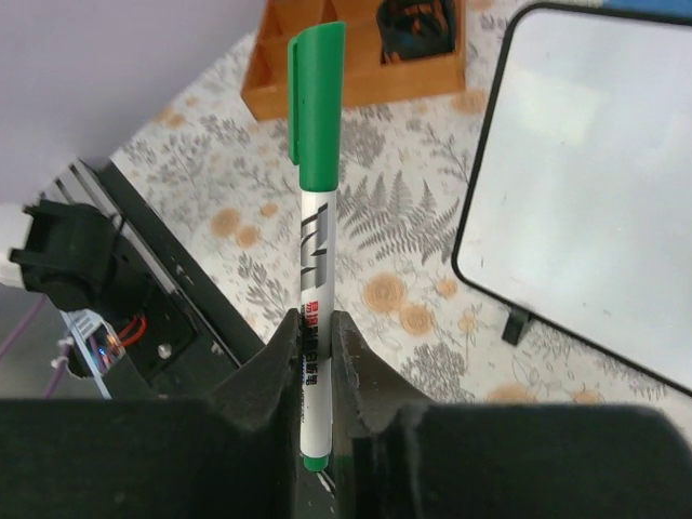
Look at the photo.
What depth would a depth sensor at the camera report for the surface at column 130, row 56 (mm)?
661
Note to self: check how much farther the surface at column 95, row 141 is from the camera than the surface at column 488, row 370. In mm, please.
315
which one closer to camera, the surface at column 280, row 63 or the surface at column 305, row 133?
surface at column 305, row 133
Compute the depth of the surface at column 659, row 52 in camera coordinates. In mm, please.
254
Guess how far the surface at column 18, row 297 is from the lens. In mm, please.
588
Not the pixel distance, the real one: how far is the surface at column 280, row 63 from the surface at column 488, row 370 (mm)?
468
